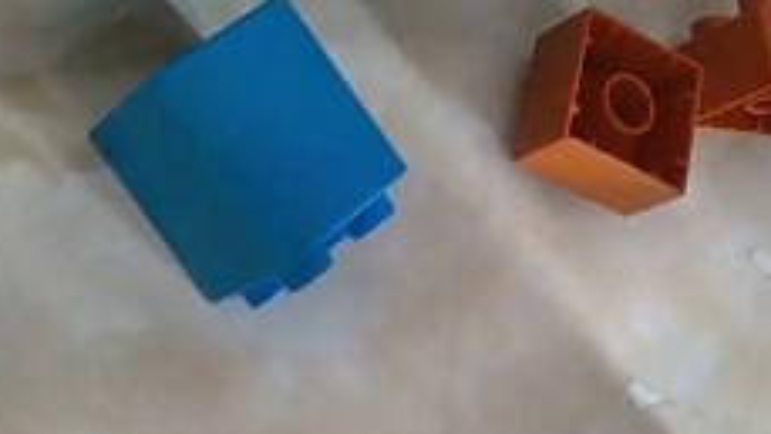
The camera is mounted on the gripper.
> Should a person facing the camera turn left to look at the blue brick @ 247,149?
no
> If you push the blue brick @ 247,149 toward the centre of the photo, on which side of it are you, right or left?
left
